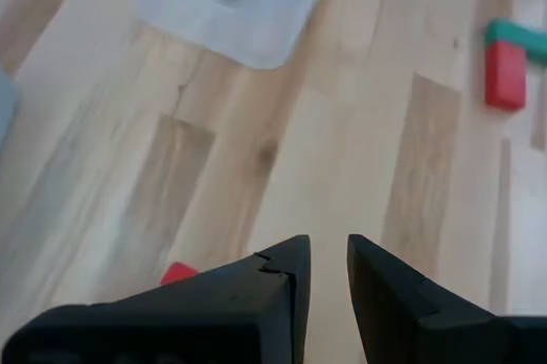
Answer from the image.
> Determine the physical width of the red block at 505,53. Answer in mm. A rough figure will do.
35 millimetres wide.
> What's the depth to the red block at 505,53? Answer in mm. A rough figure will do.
Approximately 302 millimetres.
